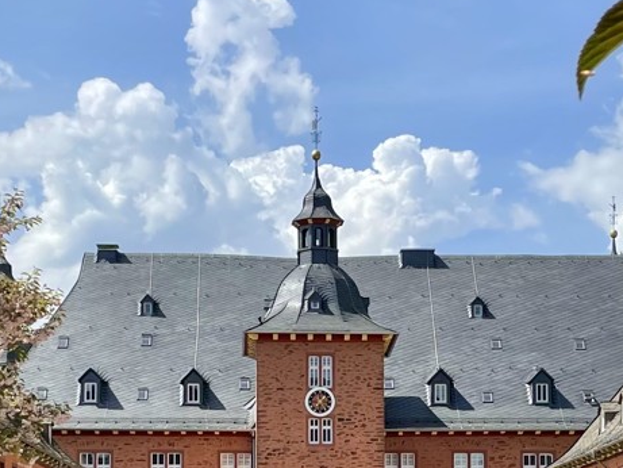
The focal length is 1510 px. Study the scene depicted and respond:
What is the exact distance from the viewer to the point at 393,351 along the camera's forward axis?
63.8 metres

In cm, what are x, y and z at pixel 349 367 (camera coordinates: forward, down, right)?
(5798, 514, 146)

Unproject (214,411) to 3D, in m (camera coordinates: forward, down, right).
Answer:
(60.33, 7.14, -3.90)

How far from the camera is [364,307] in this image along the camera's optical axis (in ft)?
195

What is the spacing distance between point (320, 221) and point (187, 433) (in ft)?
32.8

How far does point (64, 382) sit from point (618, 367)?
22777 mm

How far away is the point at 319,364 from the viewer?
190ft

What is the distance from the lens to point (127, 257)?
2643 inches

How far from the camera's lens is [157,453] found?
59660 millimetres

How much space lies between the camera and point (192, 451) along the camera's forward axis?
195ft

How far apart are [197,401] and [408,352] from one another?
9.37 metres

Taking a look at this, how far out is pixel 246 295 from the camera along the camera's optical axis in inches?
2595

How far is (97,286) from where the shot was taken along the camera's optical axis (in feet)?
214

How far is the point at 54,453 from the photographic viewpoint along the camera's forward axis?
50.0m

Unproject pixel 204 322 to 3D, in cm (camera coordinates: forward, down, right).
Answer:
(6430, 379, -454)
